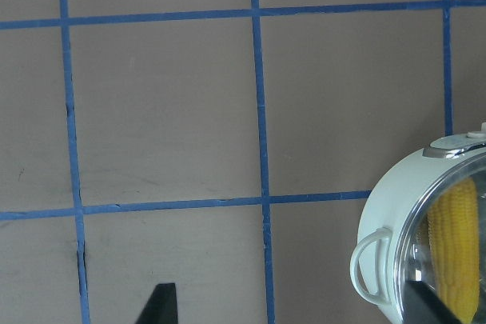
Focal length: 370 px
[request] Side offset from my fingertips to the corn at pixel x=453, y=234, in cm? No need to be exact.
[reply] 19 cm right.
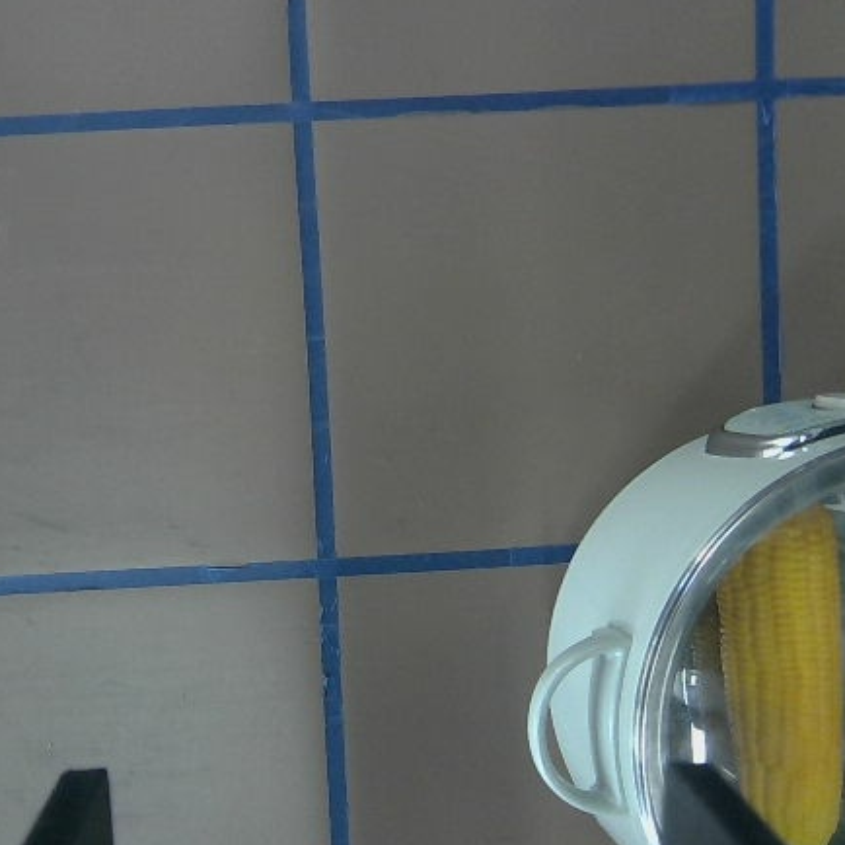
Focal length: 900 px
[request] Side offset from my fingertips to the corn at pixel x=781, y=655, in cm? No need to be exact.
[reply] 19 cm right.
